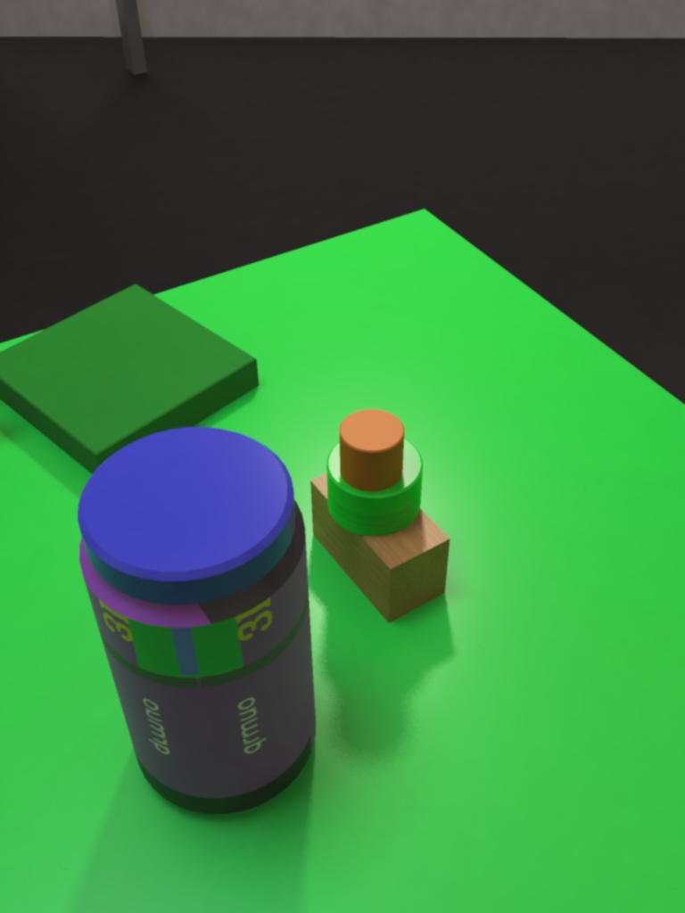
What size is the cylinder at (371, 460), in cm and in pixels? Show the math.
Real size ≈ 3.5 cm
Edges: (371, 409), (371, 491)
Size in pixels = 491 - 409 = 82 px
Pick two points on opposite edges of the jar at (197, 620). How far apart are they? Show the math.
Real size ≈ 7.1 cm
Edges: (98, 626), (309, 615)
Size in pixels = √((309 - 98)² + (626 - 615)²) = 211 px
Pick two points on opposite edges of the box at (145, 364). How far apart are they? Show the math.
Real size ≈ 11.6 cm
Edges: (30, 422), (211, 331)
Size in pixels = √((211 - 30)² + (422 - 331)²) = 203 px
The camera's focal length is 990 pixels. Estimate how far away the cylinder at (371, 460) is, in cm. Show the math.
Depth = focal length × real size / size in pixels = 990 × 3.5 / 82 = 42.3 cm
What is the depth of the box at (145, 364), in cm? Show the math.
Depth = focal length × real size / size in pixels = 990 × 11.6 / 203 = 56.6 cm
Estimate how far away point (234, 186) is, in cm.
239.7
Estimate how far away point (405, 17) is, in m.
3.058
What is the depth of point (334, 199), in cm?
234.7
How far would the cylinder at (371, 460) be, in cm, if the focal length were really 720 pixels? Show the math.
Depth = focal length × real size / size in pixels = 720 × 3.5 / 82 = 30.7 cm
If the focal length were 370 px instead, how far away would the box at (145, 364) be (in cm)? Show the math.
Depth = focal length × real size / size in pixels = 370 × 11.6 / 203 = 21.1 cm
